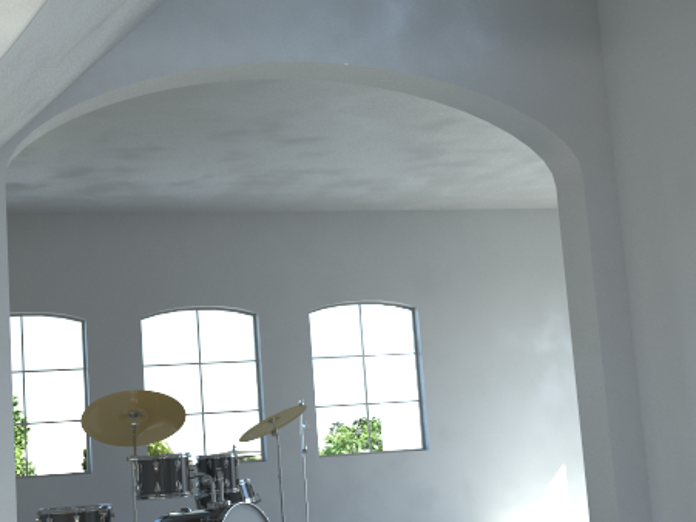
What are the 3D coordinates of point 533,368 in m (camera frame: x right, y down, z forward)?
(1.58, 0.91, 11.74)

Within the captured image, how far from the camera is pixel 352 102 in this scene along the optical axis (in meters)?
7.93

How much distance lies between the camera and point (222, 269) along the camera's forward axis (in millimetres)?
10985

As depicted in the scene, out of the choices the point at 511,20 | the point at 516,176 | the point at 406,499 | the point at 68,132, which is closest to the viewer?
the point at 511,20

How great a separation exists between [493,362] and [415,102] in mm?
4090

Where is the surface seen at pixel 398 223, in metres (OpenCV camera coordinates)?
(0.43, -0.32, 11.55)

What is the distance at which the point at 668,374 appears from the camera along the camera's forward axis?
593 cm

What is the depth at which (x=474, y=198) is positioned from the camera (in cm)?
1128

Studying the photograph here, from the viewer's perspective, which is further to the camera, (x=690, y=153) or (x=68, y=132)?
(x=68, y=132)

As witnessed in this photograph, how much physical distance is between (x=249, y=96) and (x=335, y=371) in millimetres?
4094

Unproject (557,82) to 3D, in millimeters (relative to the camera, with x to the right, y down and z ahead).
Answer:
(961, -817, 6285)

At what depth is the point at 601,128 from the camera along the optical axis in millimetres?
6322

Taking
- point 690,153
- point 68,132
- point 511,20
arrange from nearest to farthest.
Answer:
1. point 690,153
2. point 511,20
3. point 68,132

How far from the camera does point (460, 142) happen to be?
30.2 feet

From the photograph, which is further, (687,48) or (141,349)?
(141,349)

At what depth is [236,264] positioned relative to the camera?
36.2 ft

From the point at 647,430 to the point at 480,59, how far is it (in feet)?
5.93

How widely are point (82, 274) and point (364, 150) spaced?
2.73 meters

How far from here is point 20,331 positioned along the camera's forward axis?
34.4ft

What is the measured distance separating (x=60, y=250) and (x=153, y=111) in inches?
122

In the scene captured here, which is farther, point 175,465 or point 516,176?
point 516,176

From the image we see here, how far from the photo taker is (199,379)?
35.7 feet

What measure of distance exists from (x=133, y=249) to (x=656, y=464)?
5.71 m
